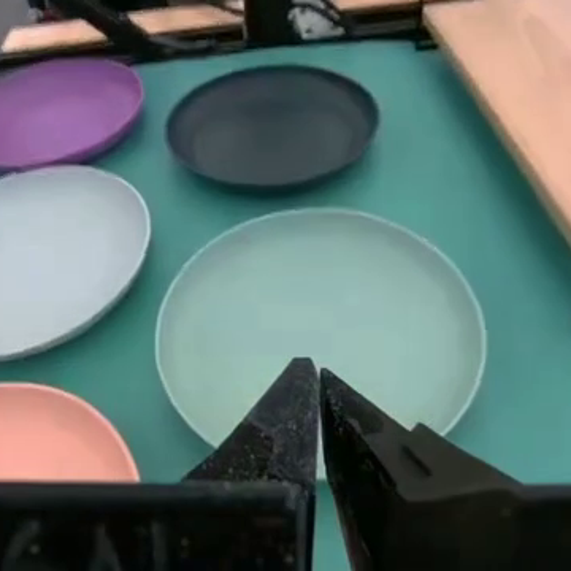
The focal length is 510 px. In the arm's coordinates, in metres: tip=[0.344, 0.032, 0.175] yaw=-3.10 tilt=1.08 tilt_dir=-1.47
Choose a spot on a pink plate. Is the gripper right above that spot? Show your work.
Pink plate: pixel (8, 430)
Where the gripper would land: below the picture
Gap right in the picture ≈ -0.178 m
Gap up in the picture ≈ 0.075 m
Picture right, in the arm's axes = (cos(yaw), sin(yaw)) = (cos(-3.10), sin(-3.10)) = (-0.999, -0.042)
Picture up, in the arm's axes = (-sin(yaw), cos(yaw)) = (0.042, -0.999)
Move = gap right · picture right + gap up · picture up = -0.178 · (-0.999, -0.042) + 0.075 · (0.042, -0.999) = (0.181, -0.067) m
Target = tip + move = (0.344, 0.032) + (0.181, -0.067) = (0.525, -0.035) m
Length of the move = √(0.181² + (-0.067)²) = 0.193 m
Lined up (within 0.02 m)? 0.193 ≥ 0.02, so no
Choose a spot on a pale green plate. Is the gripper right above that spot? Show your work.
Pale green plate: pixel (318, 284)
Where the gripper would land: below the picture
Gap right in the picture ≈ 0.009 m
Gap up in the picture ≈ 0.177 m
Picture right, in the arm's axes = (cos(yaw), sin(yaw)) = (cos(-3.10), sin(-3.10)) = (-0.999, -0.042)
Picture up, in the arm's axes = (-sin(yaw), cos(yaw)) = (0.042, -0.999)
Move = gap right · picture right + gap up · picture up = 0.009 · (-0.999, -0.042) + 0.177 · (0.042, -0.999) = (-0.002, -0.177) m
Target = tip + move = (0.344, 0.032) + (-0.002, -0.177) = (0.342, -0.145) m
Length of the move = √((-0.002)² + (-0.177)²) = 0.177 m
Lined up (within 0.02 m)? 0.177 ≥ 0.02, so no
